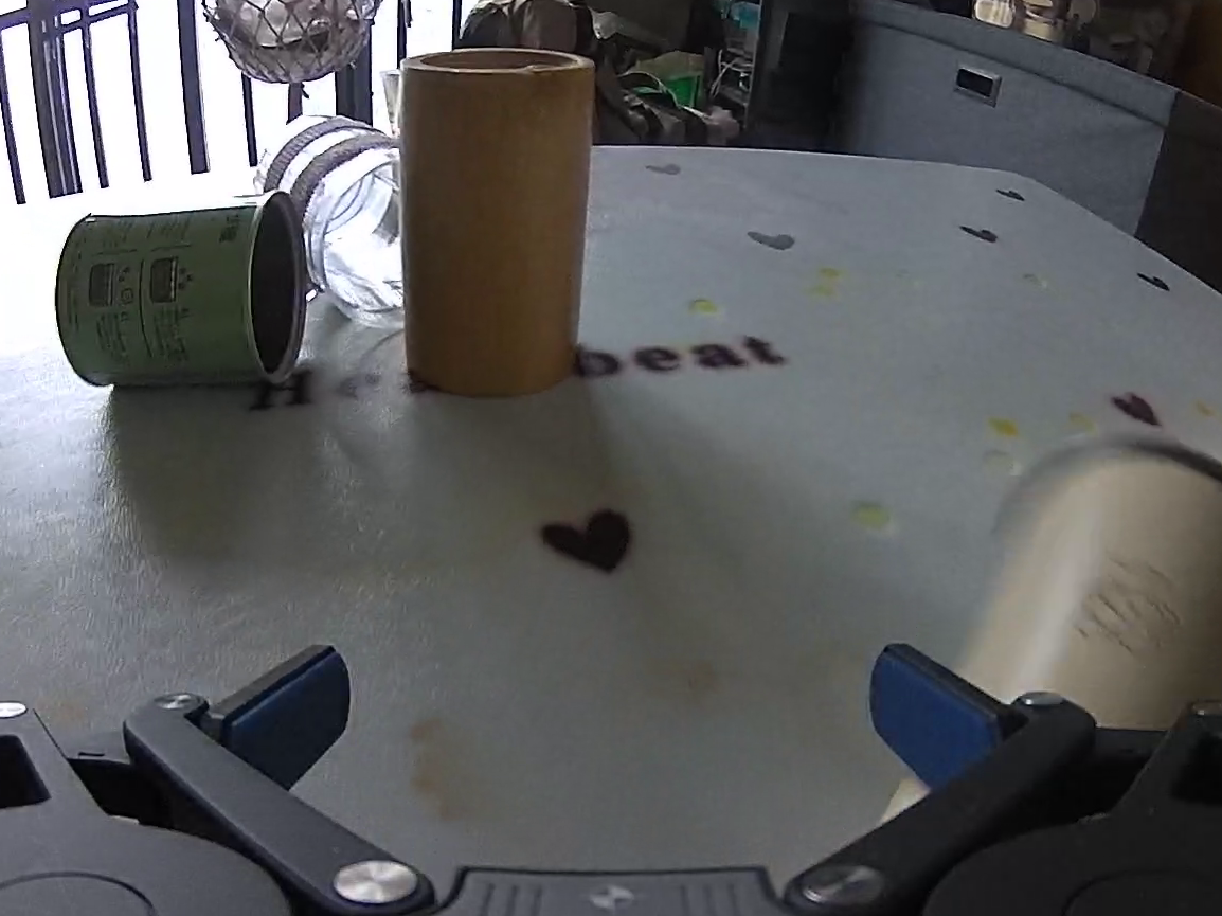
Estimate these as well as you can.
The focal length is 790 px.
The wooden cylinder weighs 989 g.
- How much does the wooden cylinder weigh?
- 989 g
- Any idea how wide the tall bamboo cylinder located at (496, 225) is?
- About 65 millimeters
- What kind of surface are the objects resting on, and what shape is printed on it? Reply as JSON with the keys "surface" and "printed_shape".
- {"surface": "table with a pale covering", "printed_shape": "heart"}
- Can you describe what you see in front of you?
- I see a pale table covering printed with dark hearts and lettering, with an upright wooden cylinder, a green container on its side and a clear glass jar lying behind them. A blurry cream-coloured object is at the right, near my gripper. In the background there are dark railings against bright light and a grey piece of furniture or storage bin.
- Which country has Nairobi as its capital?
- Kenya
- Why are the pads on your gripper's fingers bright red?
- The pads on my gripper's fingers are blue, not red.
